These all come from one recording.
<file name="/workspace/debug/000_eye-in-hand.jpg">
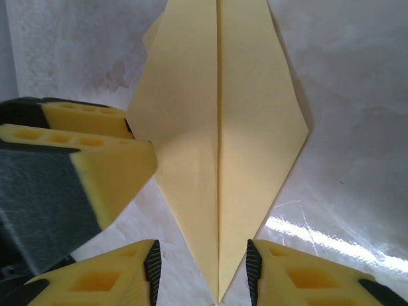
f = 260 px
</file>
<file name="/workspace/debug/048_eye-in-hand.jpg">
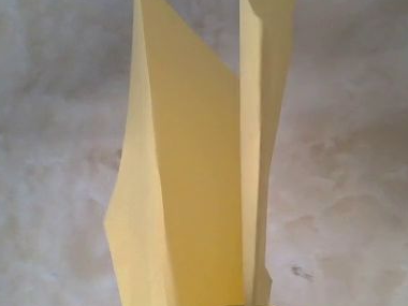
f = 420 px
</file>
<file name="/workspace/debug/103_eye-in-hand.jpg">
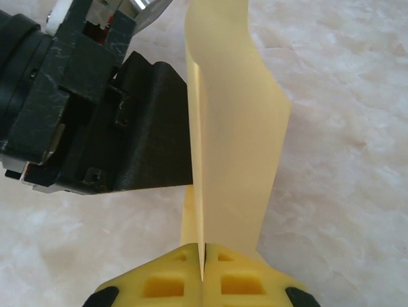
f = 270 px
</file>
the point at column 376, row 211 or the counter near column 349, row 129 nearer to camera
The point at column 376, row 211
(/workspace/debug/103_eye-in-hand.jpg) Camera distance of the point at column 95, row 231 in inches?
7.8 in
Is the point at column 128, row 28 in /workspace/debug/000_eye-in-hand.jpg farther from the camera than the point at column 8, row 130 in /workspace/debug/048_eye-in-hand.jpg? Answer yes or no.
No
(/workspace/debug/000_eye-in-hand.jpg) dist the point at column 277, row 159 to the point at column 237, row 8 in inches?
3.2 in
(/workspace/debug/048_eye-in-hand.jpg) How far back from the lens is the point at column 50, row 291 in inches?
14.4 in
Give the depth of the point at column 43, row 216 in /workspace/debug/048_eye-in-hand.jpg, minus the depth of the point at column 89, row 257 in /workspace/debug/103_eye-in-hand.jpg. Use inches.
8.1 in
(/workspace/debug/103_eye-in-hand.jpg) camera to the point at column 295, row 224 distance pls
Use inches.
8.0 in
